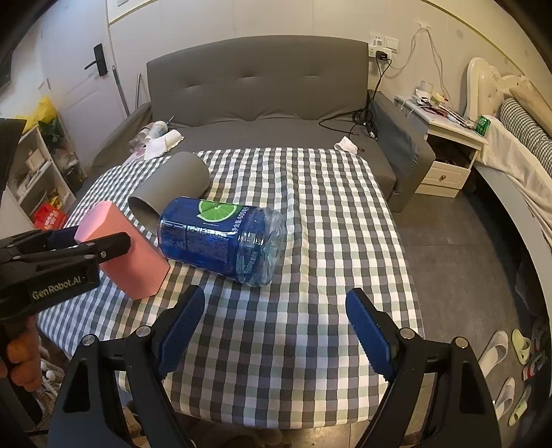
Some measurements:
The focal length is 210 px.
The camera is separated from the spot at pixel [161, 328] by 2.8 in.
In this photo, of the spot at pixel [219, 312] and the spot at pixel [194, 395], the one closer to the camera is the spot at pixel [194, 395].
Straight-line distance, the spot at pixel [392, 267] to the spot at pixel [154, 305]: 10.2 in.
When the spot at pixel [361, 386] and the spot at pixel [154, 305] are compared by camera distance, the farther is the spot at pixel [154, 305].
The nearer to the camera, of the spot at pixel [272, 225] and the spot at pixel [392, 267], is the spot at pixel [272, 225].
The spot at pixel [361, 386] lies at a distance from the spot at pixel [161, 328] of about 6.5 in.
